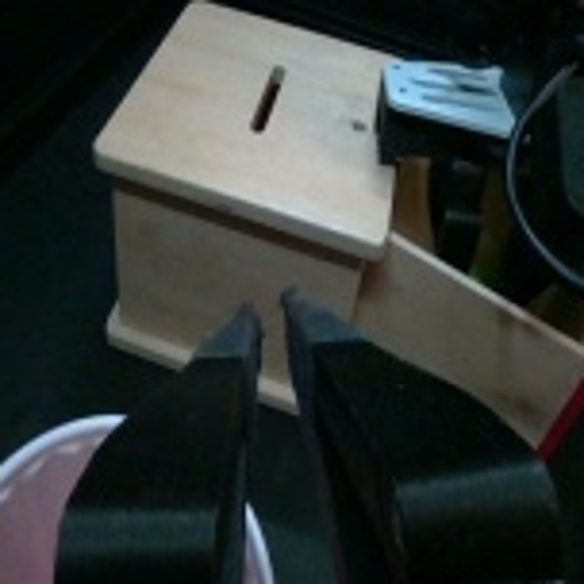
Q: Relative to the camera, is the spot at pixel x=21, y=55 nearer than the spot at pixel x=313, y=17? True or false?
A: True
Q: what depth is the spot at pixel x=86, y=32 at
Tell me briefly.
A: Close to 564 millimetres.
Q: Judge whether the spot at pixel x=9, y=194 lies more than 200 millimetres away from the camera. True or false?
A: True
